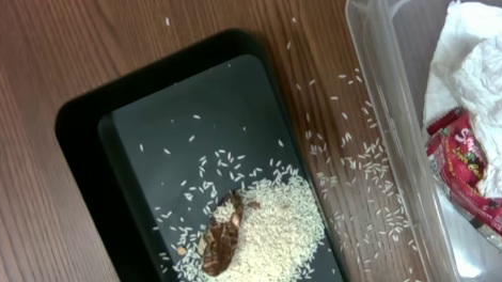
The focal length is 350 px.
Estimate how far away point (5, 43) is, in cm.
31.4
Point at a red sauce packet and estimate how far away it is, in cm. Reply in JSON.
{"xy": [455, 155], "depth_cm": 26.3}
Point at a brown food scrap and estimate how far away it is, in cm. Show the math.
Pixel: (222, 231)
Endpoints: (207, 231), (238, 236)
Apparent size = √((238 - 207)² + (236 - 231)²) = 31 px
Real size ≈ 2.6 cm
Depth = focal length × real size / apparent size = 350 × 2.6 / 31 = 29.4 cm
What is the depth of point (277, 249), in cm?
31.2
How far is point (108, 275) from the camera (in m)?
0.339
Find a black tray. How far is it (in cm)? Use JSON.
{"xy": [210, 82], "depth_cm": 29.6}
